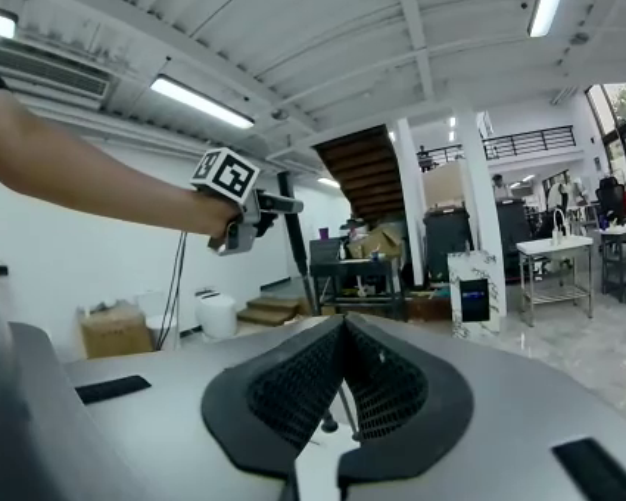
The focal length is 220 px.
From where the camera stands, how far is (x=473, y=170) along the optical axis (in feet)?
6.551

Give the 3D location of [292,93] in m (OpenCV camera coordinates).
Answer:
(-0.299, -1.847, 2.256)

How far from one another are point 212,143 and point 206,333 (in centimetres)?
276.1

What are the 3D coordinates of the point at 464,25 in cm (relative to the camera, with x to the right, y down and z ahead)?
(131.3, -196.4, 106.7)

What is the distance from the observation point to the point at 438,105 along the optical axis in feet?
6.937

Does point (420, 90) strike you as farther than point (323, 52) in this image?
Yes

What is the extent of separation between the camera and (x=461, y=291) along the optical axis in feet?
6.125

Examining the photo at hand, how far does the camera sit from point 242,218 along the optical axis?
13.43 inches

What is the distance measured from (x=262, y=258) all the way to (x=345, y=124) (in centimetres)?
285.1

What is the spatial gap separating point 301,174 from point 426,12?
3999mm

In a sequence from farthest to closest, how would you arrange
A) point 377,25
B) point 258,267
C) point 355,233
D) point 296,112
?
point 258,267, point 355,233, point 296,112, point 377,25

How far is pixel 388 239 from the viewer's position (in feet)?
8.634

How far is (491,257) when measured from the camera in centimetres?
168.7

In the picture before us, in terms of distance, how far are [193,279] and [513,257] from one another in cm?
427.2

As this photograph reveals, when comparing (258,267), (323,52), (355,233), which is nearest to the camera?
(323,52)

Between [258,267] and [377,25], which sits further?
[258,267]

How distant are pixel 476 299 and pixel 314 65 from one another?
284.7cm

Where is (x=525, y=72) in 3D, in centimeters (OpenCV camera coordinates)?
(256.4, -207.2, 141.7)

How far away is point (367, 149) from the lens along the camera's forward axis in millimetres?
3368

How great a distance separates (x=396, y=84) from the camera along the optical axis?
2.100 meters

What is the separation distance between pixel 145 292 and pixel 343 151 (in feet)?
11.606

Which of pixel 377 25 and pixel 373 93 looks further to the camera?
pixel 373 93

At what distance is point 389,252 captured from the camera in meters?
2.633
